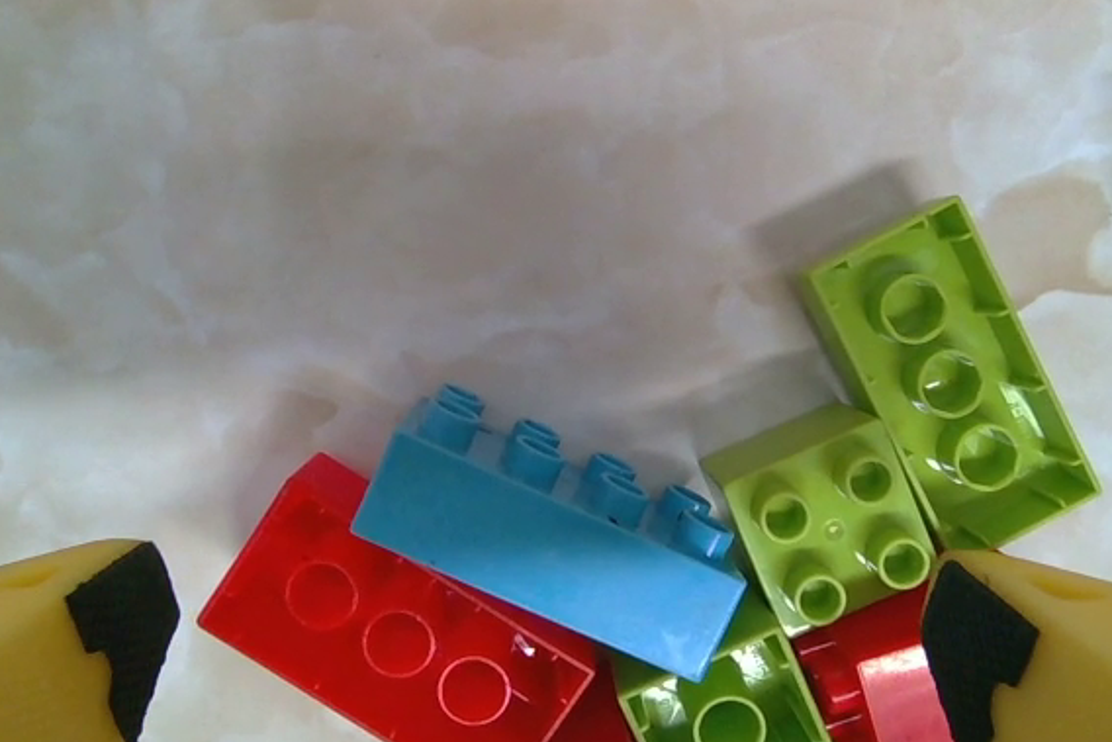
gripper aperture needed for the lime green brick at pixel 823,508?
About 31mm.
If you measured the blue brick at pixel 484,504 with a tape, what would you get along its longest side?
Roughly 62mm at its longest.
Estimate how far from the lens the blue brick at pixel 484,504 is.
About 125mm.
